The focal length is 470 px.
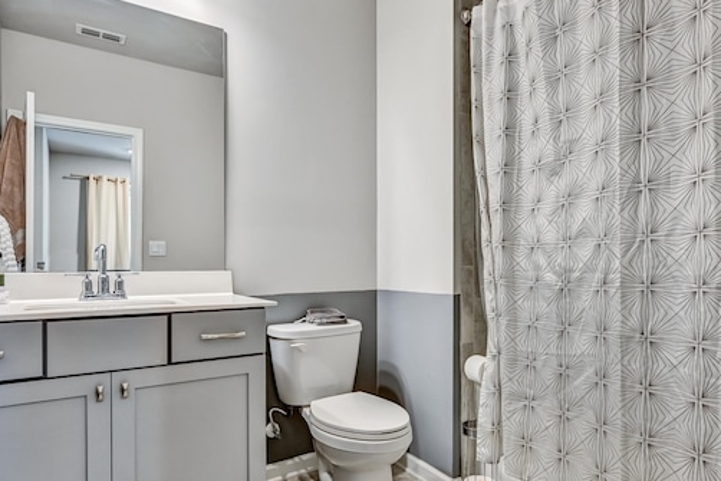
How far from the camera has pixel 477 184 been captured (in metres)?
1.87

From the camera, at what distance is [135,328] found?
148cm

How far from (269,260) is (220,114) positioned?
68cm

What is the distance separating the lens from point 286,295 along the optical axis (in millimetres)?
2250

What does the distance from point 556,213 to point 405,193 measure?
87 cm

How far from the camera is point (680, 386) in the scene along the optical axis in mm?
1205

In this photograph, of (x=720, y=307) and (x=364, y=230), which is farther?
(x=364, y=230)

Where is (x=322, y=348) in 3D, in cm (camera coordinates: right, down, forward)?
(-16, 48, 206)

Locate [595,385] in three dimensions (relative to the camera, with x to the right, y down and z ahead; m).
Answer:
(0.76, 0.47, 1.43)

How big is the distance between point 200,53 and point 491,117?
1.29 m

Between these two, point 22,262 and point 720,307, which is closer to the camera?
point 720,307

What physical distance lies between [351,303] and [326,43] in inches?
51.9

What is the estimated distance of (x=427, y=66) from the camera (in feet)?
7.17

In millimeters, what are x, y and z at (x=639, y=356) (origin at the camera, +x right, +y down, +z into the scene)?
(832, 346, 1309)

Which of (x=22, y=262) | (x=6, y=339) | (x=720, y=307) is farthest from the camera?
(x=22, y=262)

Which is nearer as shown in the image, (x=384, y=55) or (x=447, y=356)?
(x=447, y=356)

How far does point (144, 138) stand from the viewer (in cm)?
203

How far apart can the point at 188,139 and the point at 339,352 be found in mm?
1136

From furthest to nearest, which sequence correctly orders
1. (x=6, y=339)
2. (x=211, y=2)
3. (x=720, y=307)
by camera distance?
(x=211, y=2), (x=6, y=339), (x=720, y=307)

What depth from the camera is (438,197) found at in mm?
2093

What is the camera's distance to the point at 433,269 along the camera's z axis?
6.94 ft

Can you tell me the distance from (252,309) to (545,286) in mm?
1044

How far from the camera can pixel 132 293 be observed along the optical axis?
1.95 meters
